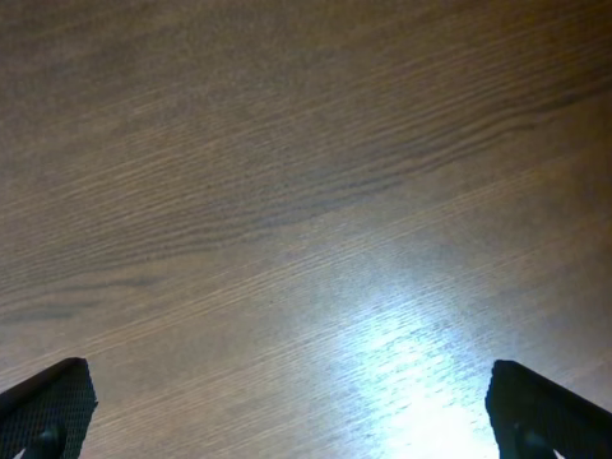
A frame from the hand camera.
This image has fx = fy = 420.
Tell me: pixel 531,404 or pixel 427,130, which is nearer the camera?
Pixel 531,404
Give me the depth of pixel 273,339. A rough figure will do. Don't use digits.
Two hundred sixty-eight millimetres
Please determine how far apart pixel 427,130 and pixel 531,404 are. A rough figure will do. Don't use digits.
Two hundred eleven millimetres
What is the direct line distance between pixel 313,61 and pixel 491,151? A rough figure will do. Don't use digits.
One hundred thirty-one millimetres
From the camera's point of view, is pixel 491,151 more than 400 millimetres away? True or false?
False
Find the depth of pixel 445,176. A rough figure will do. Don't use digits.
Two hundred seventy-three millimetres
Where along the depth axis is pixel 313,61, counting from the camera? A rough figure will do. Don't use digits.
Two hundred forty-three millimetres
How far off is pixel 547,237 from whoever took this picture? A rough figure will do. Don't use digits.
Two hundred ninety-seven millimetres
